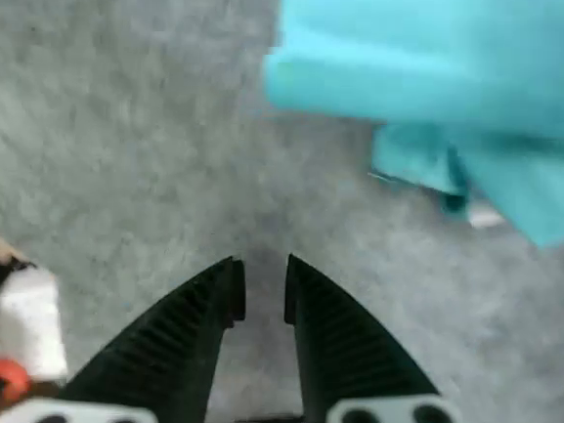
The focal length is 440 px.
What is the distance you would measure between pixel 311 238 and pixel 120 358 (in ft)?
0.362

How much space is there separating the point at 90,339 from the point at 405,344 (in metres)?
0.159

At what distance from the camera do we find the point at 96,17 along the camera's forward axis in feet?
0.453

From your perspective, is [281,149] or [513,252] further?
[513,252]

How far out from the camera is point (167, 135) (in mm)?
162

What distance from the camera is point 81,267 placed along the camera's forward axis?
0.194 metres

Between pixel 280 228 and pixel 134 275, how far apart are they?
0.230 ft

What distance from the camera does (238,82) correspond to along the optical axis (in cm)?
15.1

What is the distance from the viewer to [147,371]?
0.089 m

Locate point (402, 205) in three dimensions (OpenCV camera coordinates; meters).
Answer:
(0.049, -0.002, 0.181)

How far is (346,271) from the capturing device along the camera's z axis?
20.1cm

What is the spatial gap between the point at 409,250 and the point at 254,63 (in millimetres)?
104

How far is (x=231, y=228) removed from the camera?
18.6 centimetres

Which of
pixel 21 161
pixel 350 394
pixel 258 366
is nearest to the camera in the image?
pixel 350 394

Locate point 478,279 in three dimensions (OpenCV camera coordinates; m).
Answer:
(0.090, 0.031, 0.206)

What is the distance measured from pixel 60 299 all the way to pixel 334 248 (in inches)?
5.06

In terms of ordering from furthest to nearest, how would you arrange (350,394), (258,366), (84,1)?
(258,366) → (84,1) → (350,394)

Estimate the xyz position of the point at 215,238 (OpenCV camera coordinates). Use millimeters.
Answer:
(-28, 12, 189)

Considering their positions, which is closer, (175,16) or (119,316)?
(175,16)

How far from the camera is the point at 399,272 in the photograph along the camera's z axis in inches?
7.96

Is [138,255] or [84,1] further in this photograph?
[138,255]

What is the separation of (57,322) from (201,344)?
0.141 metres

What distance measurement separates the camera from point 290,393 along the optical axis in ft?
0.830
